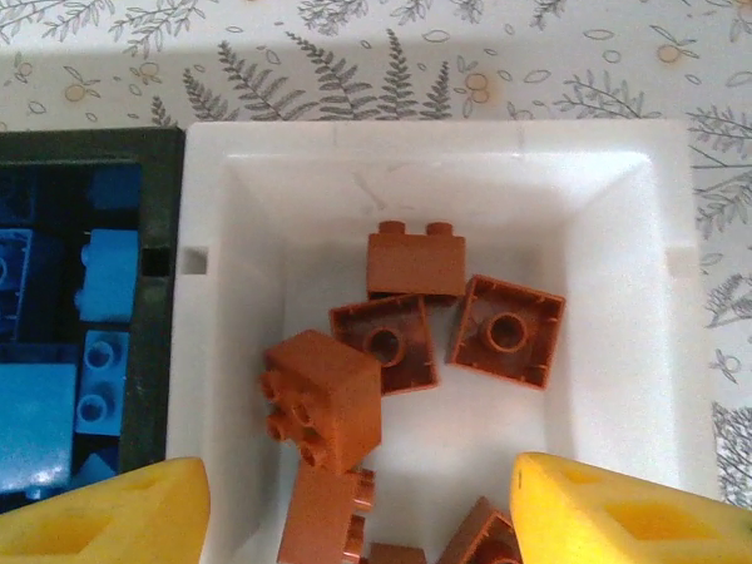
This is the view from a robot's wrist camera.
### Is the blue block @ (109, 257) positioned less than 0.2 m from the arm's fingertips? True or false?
True.

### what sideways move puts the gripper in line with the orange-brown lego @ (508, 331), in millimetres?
51 mm to the right.

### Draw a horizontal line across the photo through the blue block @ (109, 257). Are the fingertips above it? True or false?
False.

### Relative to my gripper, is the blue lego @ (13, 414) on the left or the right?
Left.

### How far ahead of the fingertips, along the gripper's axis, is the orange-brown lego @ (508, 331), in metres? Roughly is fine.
0.07 m.

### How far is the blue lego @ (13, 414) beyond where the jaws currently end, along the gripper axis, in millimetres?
43 mm.

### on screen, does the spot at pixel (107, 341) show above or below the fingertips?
Above.

